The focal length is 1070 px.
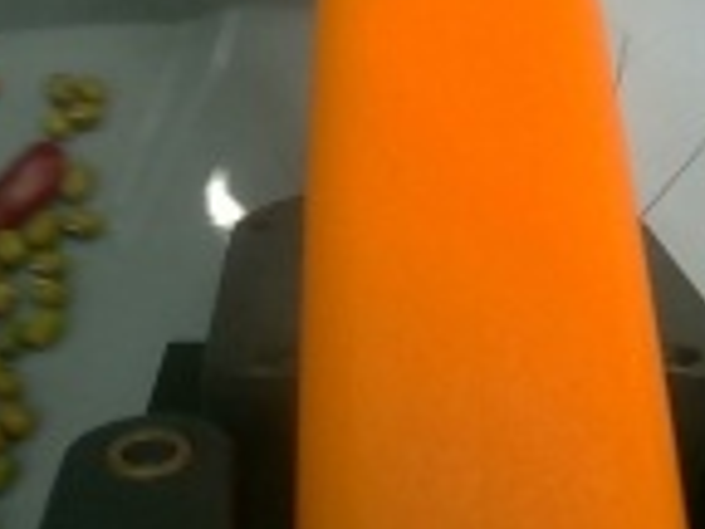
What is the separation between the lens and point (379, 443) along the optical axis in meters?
0.070

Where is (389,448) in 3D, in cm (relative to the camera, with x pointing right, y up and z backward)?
(0.2, -1.2, -7.0)

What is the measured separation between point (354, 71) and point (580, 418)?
31 mm

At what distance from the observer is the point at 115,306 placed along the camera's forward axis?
0.145m

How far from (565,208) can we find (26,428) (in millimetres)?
87

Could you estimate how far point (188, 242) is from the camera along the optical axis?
5.86 inches

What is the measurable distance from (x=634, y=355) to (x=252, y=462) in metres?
0.029

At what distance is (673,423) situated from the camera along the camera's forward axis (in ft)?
0.267

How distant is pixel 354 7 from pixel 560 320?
0.030 metres

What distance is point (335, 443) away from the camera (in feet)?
0.233

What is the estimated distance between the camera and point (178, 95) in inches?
6.28

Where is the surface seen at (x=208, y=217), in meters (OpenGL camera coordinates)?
(-0.020, 0.007, -0.150)

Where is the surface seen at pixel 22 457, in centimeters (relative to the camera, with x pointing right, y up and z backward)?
(-4.2, -2.5, -13.7)

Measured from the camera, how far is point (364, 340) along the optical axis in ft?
0.239

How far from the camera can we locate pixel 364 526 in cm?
6.8

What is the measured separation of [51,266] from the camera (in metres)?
0.145
